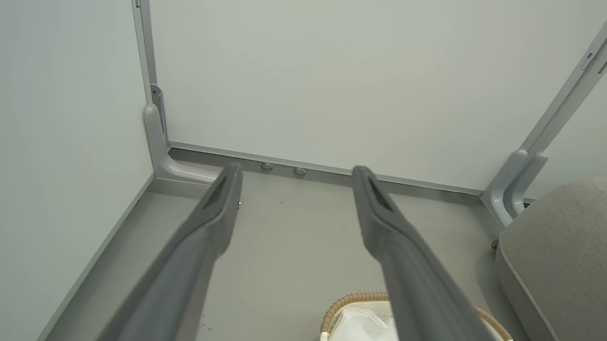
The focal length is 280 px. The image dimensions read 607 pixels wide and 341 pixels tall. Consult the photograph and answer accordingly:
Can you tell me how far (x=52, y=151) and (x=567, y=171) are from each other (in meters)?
1.150

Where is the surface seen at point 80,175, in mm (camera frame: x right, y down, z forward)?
(-317, 7, 370)

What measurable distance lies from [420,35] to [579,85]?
1.387 ft

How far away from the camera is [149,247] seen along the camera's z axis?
48.0 cm

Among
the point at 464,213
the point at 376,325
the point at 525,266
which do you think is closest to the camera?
the point at 376,325

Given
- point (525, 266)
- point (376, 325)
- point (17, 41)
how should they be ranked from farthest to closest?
point (525, 266) → point (376, 325) → point (17, 41)

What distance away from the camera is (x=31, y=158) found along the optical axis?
0.929 ft

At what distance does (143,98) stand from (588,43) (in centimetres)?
95.5

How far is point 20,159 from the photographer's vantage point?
0.268 metres

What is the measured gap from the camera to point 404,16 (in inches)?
22.00

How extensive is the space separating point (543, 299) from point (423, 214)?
1.012 ft

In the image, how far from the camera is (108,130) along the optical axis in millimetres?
420

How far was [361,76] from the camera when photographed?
0.633 meters

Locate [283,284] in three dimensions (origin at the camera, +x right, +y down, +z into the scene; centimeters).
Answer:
(-3.7, 20.6, 50.7)

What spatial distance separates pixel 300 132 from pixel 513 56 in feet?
1.671

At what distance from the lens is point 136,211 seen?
536 mm

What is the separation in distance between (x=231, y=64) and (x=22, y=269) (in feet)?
1.658

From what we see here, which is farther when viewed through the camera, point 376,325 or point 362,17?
point 362,17

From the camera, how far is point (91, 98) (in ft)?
1.202

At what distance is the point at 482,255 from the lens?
2.242ft

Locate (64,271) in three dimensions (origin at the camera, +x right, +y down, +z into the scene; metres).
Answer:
(-0.334, 0.143, 0.363)

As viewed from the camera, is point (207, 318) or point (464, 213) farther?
point (464, 213)
